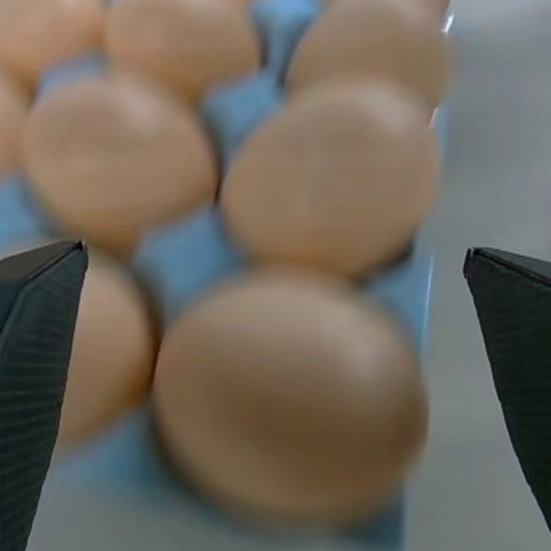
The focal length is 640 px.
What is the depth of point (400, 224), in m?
0.123
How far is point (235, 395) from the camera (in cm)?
9.5
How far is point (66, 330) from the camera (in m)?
0.088
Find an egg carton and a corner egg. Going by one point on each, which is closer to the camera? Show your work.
Egg carton: pixel (193, 261), depth ≈ 12.8 cm
Corner egg: pixel (289, 400), depth ≈ 9.3 cm
Comparison: 9.3 < 12.8
Answer: corner egg
